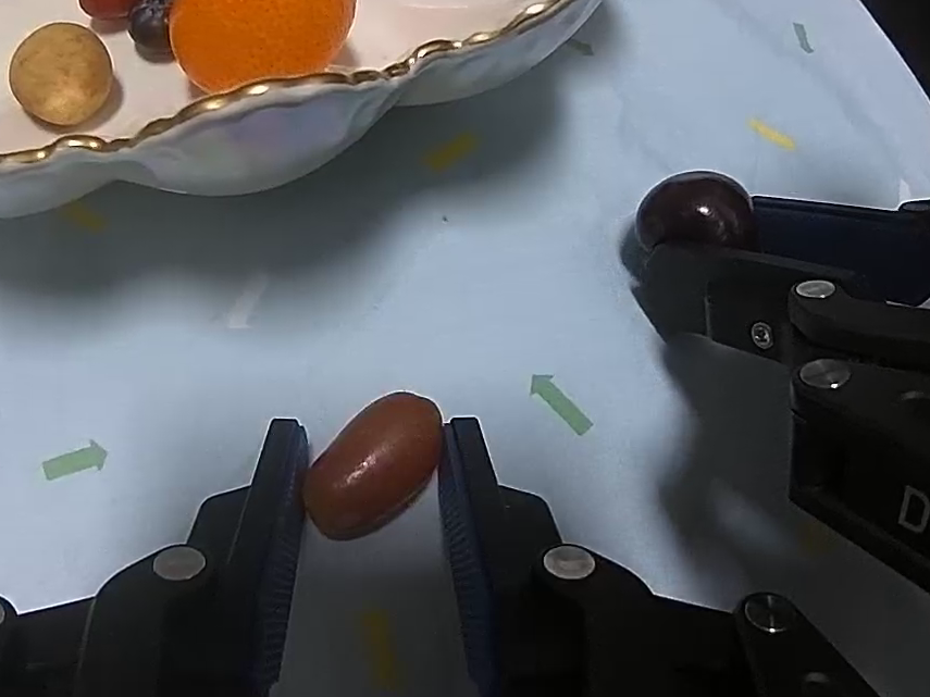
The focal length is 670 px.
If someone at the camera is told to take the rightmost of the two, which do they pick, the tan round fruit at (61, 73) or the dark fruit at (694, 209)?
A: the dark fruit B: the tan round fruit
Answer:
A
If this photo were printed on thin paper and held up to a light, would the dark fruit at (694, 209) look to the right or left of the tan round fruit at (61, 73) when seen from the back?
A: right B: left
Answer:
B
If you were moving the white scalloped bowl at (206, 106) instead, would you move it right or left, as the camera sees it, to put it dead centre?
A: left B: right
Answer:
B
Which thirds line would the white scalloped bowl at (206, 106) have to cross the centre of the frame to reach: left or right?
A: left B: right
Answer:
B
